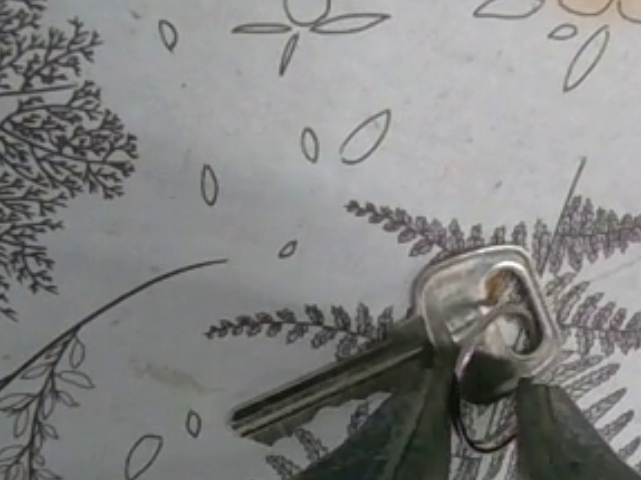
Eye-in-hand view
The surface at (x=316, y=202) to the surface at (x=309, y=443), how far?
0.039 metres.
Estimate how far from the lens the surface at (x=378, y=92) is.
0.142 metres.
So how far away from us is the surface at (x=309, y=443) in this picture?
0.155 metres.
